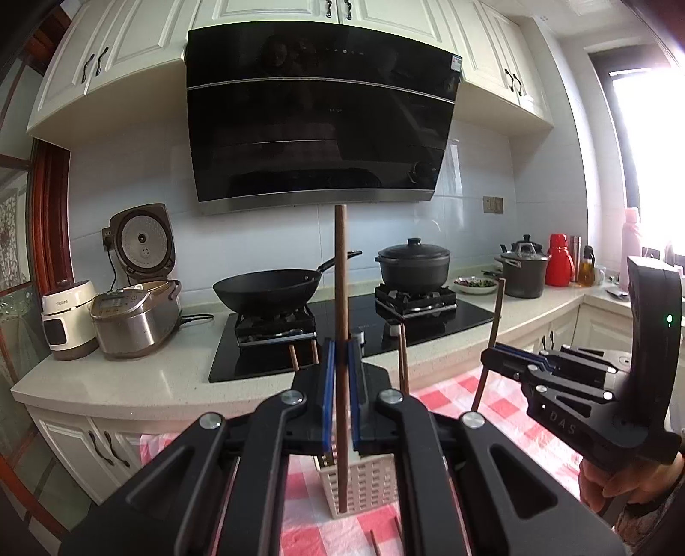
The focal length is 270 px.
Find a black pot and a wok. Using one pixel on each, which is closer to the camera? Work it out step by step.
Black pot: at (412, 267), depth ~ 73.9 cm
Wok: at (267, 292), depth ~ 58.5 cm
Depths: 58.5 < 73.9
Closer to the camera: wok
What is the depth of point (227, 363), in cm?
54.6
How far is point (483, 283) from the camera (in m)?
0.980
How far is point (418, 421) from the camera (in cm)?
6.7
